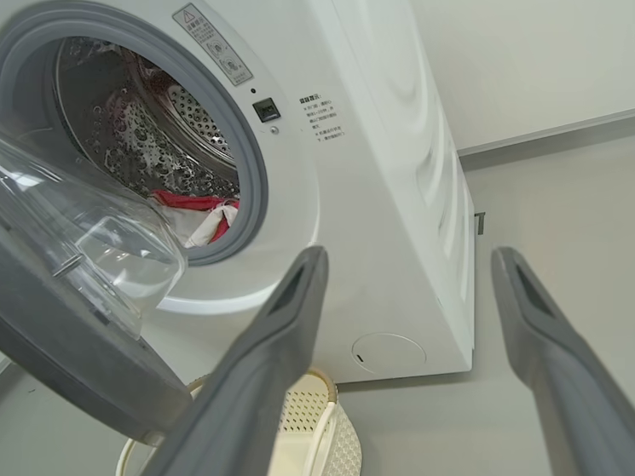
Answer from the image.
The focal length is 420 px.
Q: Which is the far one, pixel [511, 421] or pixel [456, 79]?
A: pixel [456, 79]
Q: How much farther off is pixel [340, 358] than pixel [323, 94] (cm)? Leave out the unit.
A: 23.3
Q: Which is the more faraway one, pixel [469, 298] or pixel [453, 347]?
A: pixel [469, 298]
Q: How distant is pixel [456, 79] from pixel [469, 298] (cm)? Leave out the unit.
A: 51.2
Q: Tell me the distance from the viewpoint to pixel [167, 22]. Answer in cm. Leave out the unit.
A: 42.6
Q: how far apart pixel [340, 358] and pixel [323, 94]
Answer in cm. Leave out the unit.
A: 39.6
